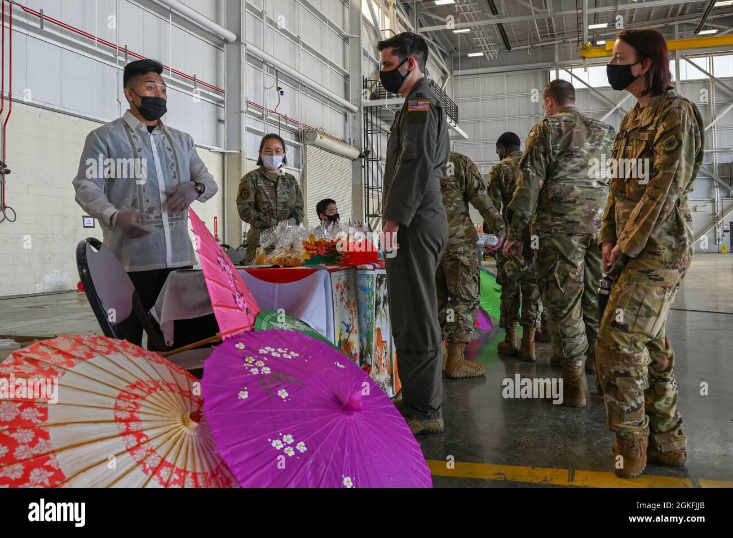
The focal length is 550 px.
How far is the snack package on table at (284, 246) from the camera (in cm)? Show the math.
Endpoints: (256, 251), (305, 251)
Actual size ≈ 28.8 cm
Apparent size = 305 - 256 = 49 px
Distance = focal length × actual size / apparent size = 550 × 28.8 / 49 = 323.3 cm
